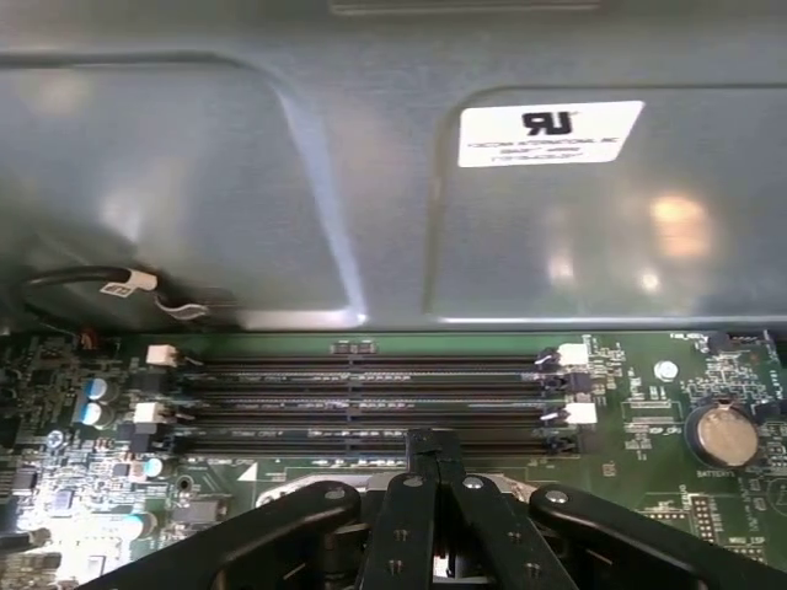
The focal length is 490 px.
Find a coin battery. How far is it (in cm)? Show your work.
Pixel: (718, 433)
Opposite edges: (699, 457), (745, 411)
Size in pixels = √((745 − 699)² + (457 − 411)²) = 65 px
True size ≈ 2.4 cm
Distance from the camera = focal length × true size ÷ size in pixels = 490 × 2.4 ÷ 65 = 18.1 cm
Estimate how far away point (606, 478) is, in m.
0.169
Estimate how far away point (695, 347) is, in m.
0.184
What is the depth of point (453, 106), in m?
0.079
